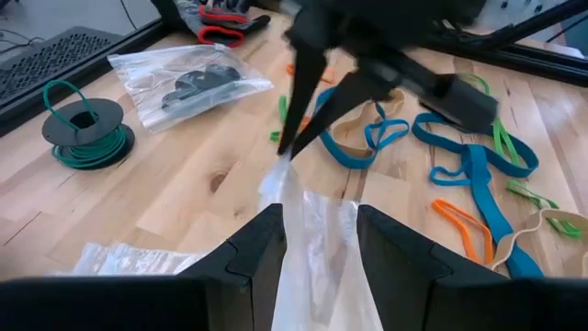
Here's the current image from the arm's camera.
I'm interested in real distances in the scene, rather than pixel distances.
Query: How far does the spot at (266, 239) sit from the spot at (358, 155)? Roughly is fine.
Result: 0.26 m.
Query: How far does the spot at (28, 74) sit from the spot at (350, 187)? Roughly is fine.
Result: 0.73 m.
Query: How far does the spot at (167, 202) sit from the spot at (540, 38)? Roughly is fine.
Result: 0.75 m.
Query: I'd like to know which is nearer the camera: the spot at (167, 202) or the spot at (28, 74).
Result: The spot at (167, 202).
Query: If you measured from the camera, would the spot at (540, 38) or the spot at (266, 239) be closer?
Result: The spot at (266, 239).
Query: depth of the spot at (350, 187)
Roughly is fine.
Result: 0.30 m.
Query: What's the range from the camera to the spot at (358, 155)? Roughly is fine.
Result: 0.33 m.
Query: What's the range from the camera to the spot at (61, 157)? Roughly is fine.
Result: 0.28 m.
